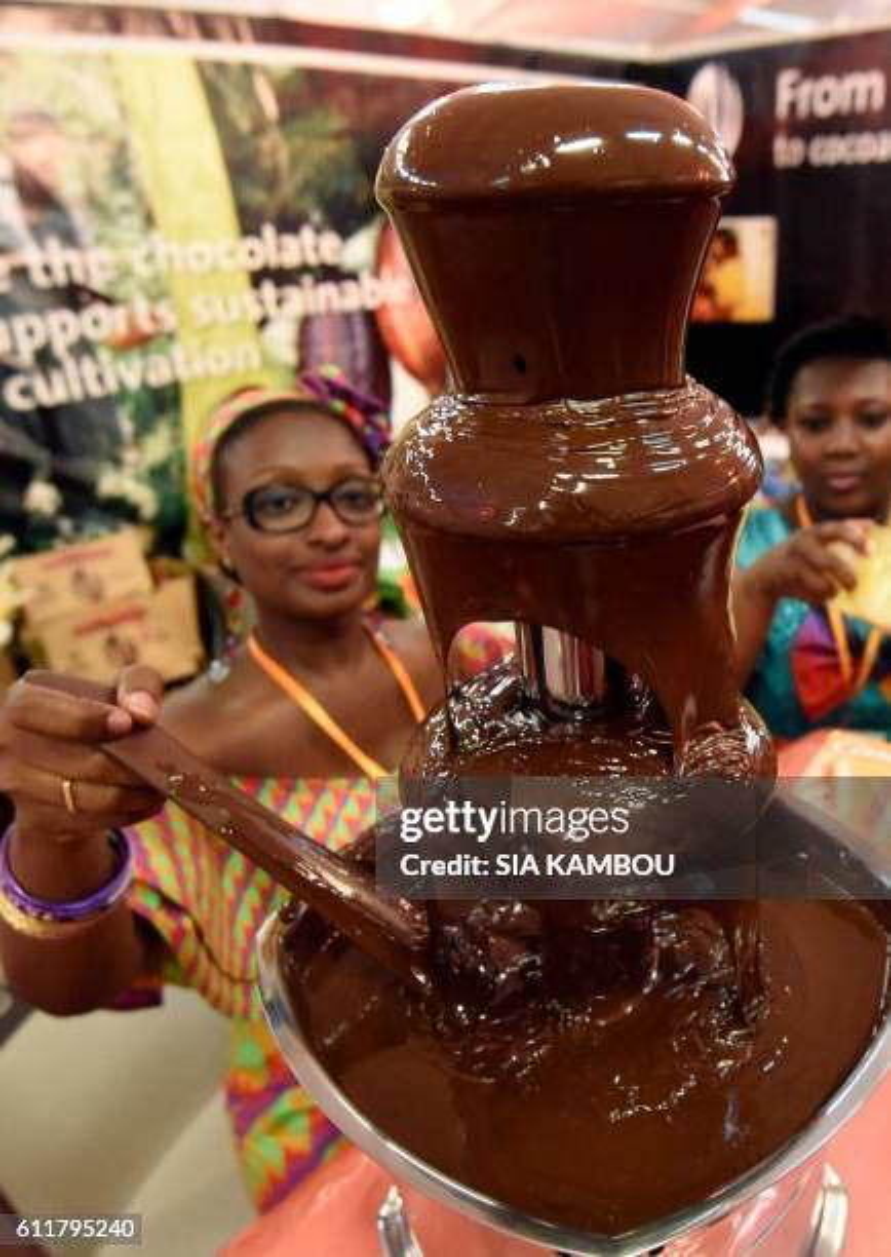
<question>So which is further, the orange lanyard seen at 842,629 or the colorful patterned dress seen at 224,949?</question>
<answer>The orange lanyard.</answer>
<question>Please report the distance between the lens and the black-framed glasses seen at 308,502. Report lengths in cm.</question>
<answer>~129.9 cm.</answer>
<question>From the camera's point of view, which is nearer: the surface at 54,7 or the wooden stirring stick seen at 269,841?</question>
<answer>The wooden stirring stick seen at 269,841.</answer>
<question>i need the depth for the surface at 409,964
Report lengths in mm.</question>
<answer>~895 mm.</answer>
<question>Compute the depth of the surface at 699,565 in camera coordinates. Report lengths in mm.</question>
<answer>~818 mm.</answer>
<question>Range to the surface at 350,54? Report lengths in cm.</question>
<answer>~194.3 cm.</answer>
